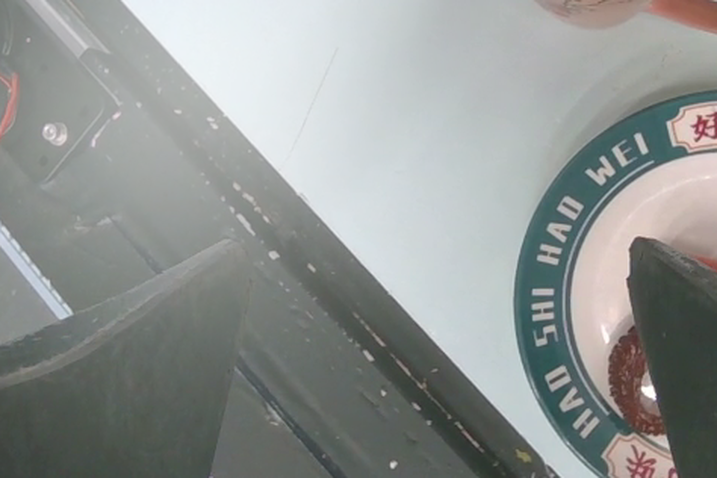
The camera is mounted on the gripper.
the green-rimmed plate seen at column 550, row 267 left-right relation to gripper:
right
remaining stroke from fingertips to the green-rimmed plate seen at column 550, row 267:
86 mm
